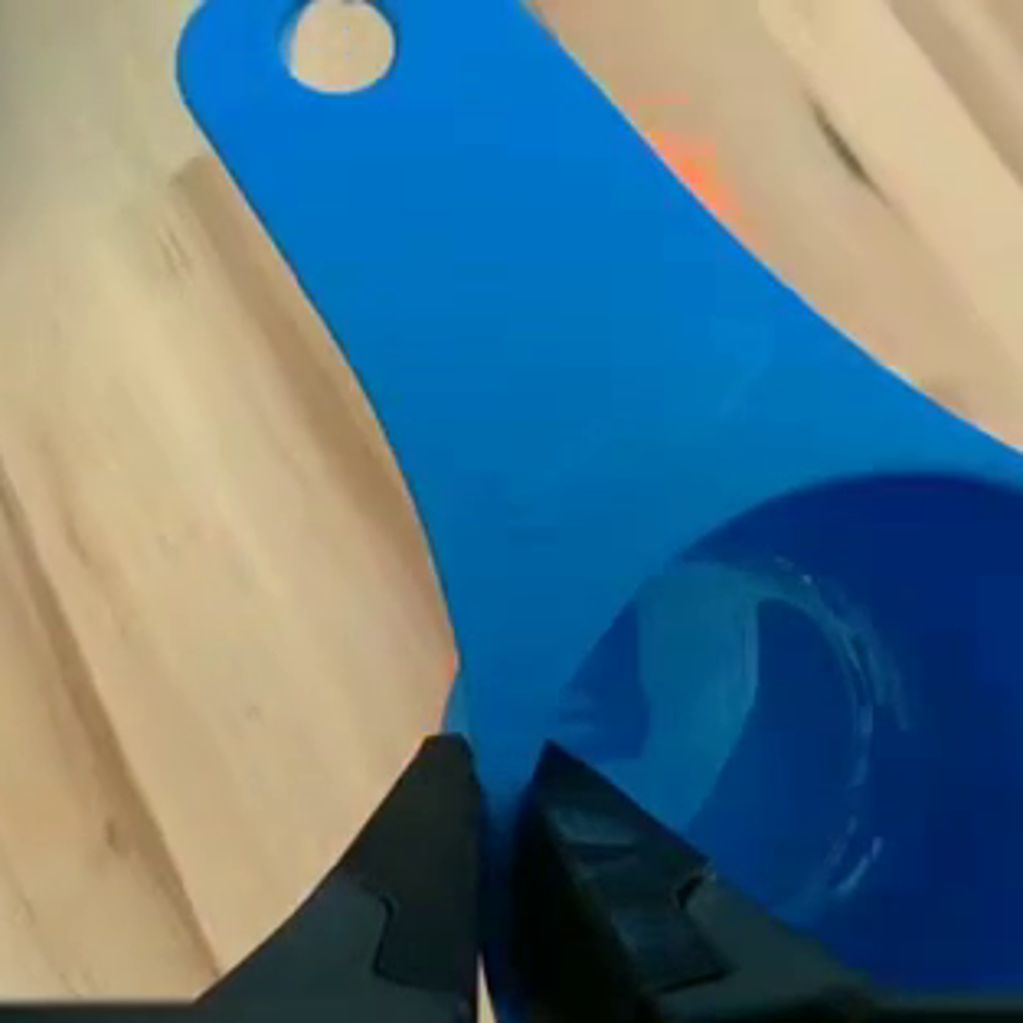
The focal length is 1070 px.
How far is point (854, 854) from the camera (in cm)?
13.7
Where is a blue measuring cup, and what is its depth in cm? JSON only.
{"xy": [893, 737], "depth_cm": 13.6}
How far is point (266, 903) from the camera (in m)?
0.21
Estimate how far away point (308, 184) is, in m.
0.10
